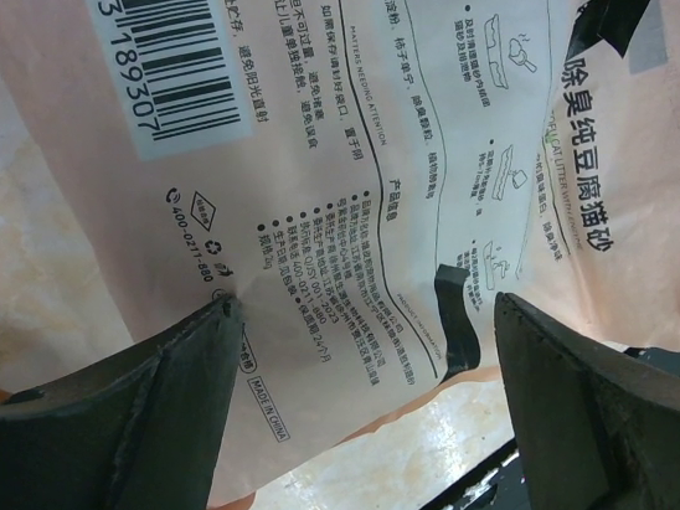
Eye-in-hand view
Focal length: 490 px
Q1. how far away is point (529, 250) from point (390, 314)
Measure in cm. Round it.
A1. 9 cm

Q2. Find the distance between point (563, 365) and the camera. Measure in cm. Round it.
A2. 9 cm

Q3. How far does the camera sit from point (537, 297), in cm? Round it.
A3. 23 cm

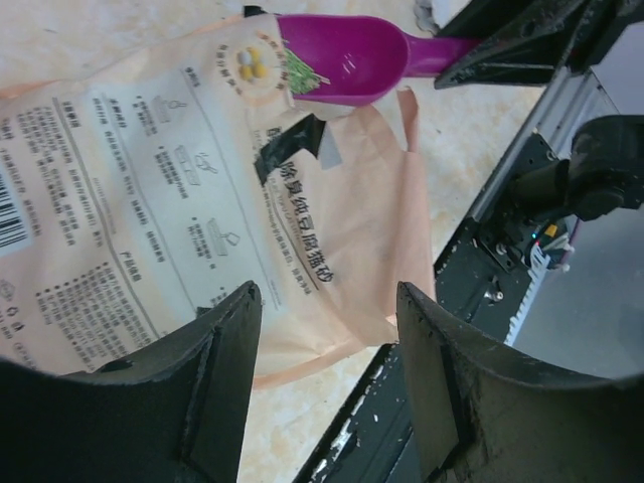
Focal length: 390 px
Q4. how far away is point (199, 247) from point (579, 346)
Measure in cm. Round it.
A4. 49 cm

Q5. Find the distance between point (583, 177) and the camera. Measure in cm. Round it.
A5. 37 cm

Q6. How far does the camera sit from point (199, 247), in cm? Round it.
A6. 23 cm

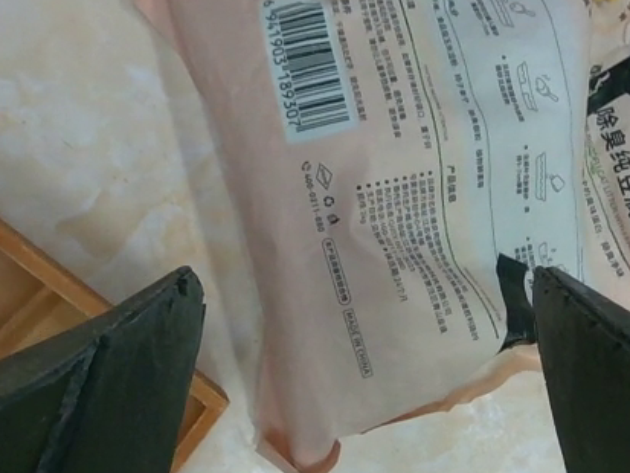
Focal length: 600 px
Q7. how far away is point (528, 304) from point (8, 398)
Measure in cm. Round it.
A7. 24 cm

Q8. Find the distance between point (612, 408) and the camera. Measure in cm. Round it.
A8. 10 cm

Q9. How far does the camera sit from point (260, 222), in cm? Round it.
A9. 27 cm

